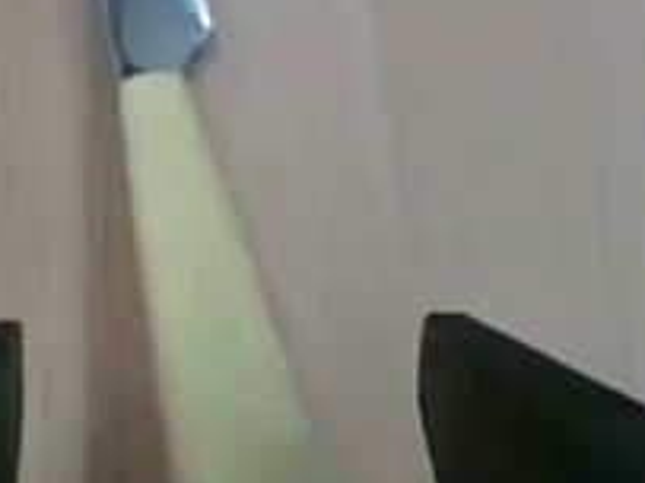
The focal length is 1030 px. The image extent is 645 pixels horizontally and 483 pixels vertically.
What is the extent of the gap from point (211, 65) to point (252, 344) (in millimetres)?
48

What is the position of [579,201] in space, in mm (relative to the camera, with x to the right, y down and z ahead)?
(37, -6, 162)

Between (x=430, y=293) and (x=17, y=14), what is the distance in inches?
3.08

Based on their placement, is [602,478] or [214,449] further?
[214,449]

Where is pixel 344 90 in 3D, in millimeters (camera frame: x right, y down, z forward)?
(3, -24, 164)

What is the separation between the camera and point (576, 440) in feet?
0.268

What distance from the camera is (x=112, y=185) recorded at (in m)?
0.150

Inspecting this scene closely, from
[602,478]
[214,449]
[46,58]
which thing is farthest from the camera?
[46,58]

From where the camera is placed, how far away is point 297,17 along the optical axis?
0.168 meters

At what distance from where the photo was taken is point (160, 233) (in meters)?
0.145

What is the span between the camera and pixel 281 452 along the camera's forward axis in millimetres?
135

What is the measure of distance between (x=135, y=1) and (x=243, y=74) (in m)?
0.021

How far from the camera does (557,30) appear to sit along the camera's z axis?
0.573 feet

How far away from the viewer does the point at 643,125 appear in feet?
0.557

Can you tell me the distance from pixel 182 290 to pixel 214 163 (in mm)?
21

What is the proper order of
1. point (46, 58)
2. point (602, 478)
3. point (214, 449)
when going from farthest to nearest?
point (46, 58), point (214, 449), point (602, 478)

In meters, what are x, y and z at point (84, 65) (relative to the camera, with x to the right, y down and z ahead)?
(-0.038, -0.028, 0.158)

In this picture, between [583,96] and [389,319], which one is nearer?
[389,319]

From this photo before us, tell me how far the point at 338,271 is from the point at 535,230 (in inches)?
1.19

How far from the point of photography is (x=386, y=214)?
15.6 cm

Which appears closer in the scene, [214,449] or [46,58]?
[214,449]

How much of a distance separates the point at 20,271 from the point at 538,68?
8.8cm

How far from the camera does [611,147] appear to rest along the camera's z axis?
16.7cm
